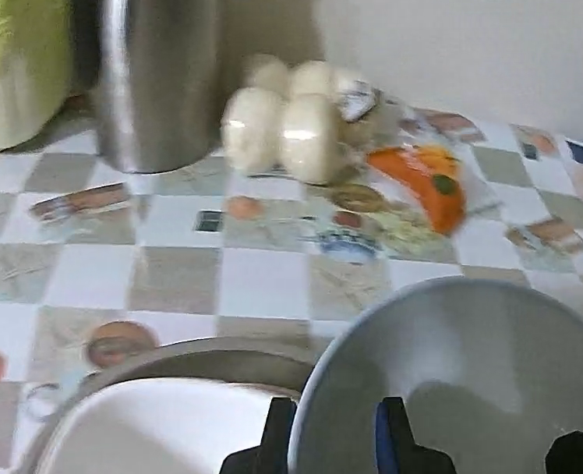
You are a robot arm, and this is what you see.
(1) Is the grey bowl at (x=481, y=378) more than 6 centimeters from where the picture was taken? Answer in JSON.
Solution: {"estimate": true}
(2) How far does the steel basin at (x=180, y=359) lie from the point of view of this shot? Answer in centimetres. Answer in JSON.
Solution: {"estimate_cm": 24.7}
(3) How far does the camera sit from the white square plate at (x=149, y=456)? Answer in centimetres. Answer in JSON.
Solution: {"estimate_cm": 21.8}
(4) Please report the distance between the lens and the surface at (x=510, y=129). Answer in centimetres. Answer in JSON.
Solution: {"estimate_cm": 54.9}
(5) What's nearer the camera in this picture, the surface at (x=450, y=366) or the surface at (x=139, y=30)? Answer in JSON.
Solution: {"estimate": "surface at (x=450, y=366)"}
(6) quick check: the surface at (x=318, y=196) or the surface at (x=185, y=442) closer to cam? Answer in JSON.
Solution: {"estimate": "surface at (x=185, y=442)"}
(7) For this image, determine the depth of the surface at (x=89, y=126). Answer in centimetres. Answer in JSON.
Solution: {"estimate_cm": 47.5}
